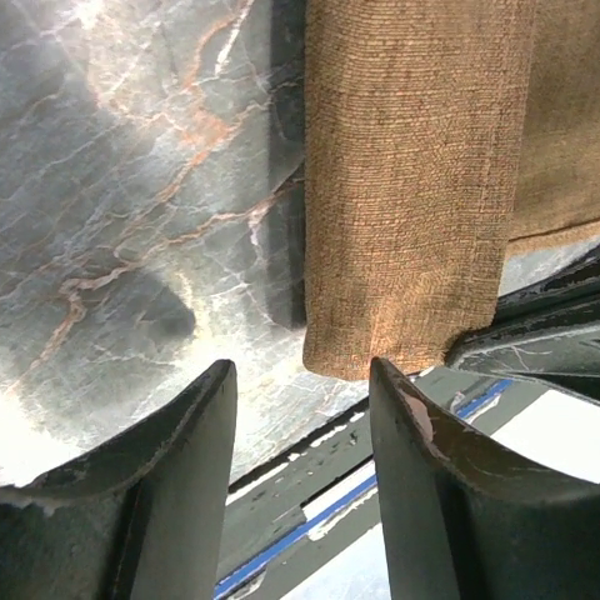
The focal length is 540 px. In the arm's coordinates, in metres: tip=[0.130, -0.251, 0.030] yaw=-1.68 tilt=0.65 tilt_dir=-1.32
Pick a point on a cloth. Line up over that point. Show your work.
Cloth: pixel (488, 103)
Going straight down, the gripper lands at: (256, 325)
Gap right in the picture ~ 0.050 m
Gap up in the picture ~ 0.065 m
Picture right, in the arm's axes = (cos(yaw), sin(yaw)) = (cos(-1.68), sin(-1.68)) = (-0.109, -0.994)
Picture up, in the arm's axes = (-sin(yaw), cos(yaw)) = (0.994, -0.109)
Move = gap right * picture right + gap up * picture up = 0.050 * (-0.109, -0.994) + 0.065 * (0.994, -0.109) = (0.059, -0.057) m
New position = tip + move = (0.130, -0.251) + (0.059, -0.057) = (0.189, -0.308) m
Length of the move = sqrt(0.059**2 + (-0.057)**2) = 0.082 m
Lined up before the move (within 0.02 m)? 0.082 >= 0.02, so no
